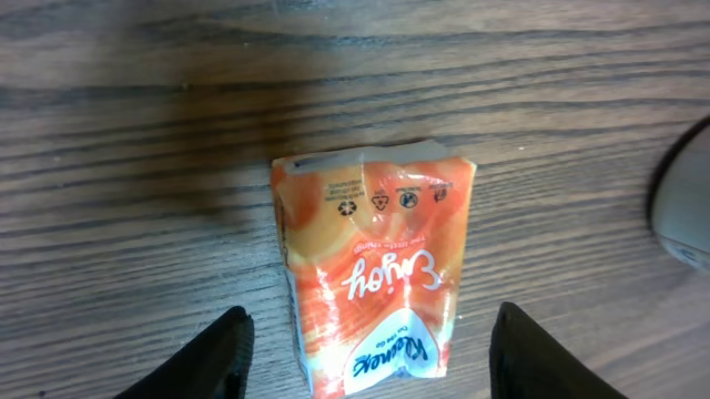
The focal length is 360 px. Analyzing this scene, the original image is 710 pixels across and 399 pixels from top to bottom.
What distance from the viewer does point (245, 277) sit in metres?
0.120

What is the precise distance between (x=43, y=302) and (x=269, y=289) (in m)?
0.066

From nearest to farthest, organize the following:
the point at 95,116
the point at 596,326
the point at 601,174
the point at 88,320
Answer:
the point at 95,116 → the point at 88,320 → the point at 601,174 → the point at 596,326

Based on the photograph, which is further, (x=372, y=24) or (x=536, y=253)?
(x=536, y=253)

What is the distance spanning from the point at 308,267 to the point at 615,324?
169 mm

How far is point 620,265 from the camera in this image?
6.32 inches

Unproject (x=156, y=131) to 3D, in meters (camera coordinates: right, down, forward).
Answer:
(-0.054, -0.019, 0.097)

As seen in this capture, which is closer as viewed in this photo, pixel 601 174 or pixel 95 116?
pixel 95 116

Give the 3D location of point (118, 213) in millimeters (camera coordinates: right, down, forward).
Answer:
(-69, 4, 103)

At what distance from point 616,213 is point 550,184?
0.128 ft

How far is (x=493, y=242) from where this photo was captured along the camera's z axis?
0.138 meters

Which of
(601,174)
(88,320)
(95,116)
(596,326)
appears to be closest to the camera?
(95,116)

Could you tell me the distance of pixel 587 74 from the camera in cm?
12.0

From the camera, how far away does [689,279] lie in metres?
0.176

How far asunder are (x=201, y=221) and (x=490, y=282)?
11.1 centimetres

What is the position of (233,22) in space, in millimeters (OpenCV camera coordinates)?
(-31, -45, 91)

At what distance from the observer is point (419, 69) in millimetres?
107

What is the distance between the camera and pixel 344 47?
0.326 ft

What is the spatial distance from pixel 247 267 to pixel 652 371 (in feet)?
0.755

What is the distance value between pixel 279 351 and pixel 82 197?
0.083 metres

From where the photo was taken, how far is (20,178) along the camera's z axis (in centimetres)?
9.4

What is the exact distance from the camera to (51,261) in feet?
0.340

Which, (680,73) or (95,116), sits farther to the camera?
(680,73)
